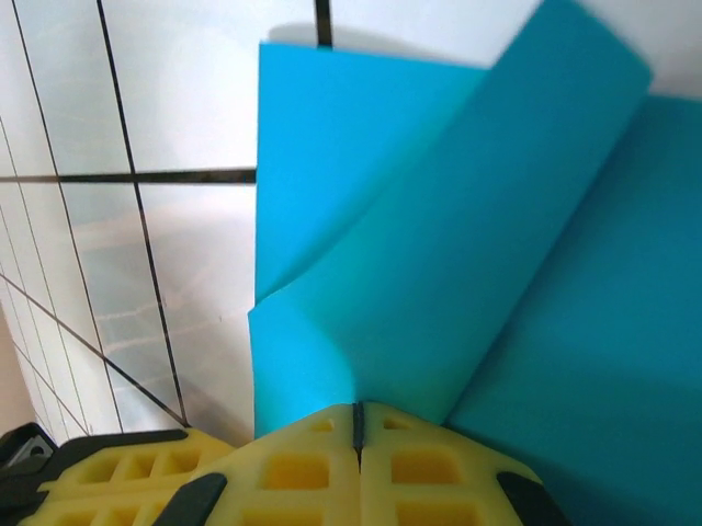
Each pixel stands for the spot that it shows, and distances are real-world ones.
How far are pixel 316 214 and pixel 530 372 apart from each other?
4.9 centimetres

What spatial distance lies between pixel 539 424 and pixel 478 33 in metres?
0.058

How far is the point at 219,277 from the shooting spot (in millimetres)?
126

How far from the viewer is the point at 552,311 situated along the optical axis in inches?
2.41

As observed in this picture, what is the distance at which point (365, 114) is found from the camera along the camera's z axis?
0.073 m

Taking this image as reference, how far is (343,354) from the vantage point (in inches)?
3.57

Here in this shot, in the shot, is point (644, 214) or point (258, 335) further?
point (258, 335)

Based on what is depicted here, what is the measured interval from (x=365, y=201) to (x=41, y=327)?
399 mm

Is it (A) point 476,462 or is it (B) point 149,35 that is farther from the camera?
(B) point 149,35

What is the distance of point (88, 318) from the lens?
246 millimetres

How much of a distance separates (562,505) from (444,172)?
0.182 feet

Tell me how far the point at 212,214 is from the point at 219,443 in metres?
0.074

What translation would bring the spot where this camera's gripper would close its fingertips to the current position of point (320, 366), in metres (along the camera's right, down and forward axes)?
(-0.009, -0.012, 0.004)

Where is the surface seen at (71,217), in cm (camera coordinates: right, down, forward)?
(-14.1, -2.5, 21.8)

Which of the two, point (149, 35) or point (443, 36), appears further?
point (149, 35)

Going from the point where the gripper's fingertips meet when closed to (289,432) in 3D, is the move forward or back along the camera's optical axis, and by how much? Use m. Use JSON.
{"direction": "back", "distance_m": 0.017}

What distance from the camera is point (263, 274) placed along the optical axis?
106 mm

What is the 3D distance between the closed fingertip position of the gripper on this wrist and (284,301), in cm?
3.2

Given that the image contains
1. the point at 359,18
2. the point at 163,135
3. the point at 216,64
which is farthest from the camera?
the point at 163,135

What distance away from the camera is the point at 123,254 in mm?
178

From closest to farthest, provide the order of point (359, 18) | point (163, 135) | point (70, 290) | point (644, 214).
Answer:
point (644, 214) < point (359, 18) < point (163, 135) < point (70, 290)

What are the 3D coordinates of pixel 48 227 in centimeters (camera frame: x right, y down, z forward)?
(-18.1, -2.4, 25.7)

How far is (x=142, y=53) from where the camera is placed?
0.407 feet

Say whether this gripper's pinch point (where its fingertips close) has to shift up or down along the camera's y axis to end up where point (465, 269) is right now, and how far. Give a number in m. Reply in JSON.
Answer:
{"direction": "up", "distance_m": 0.034}

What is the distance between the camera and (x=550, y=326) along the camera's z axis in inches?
2.44

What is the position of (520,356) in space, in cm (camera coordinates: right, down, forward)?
(2.6, 1.4, 6.6)

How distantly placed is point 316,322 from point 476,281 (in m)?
0.040
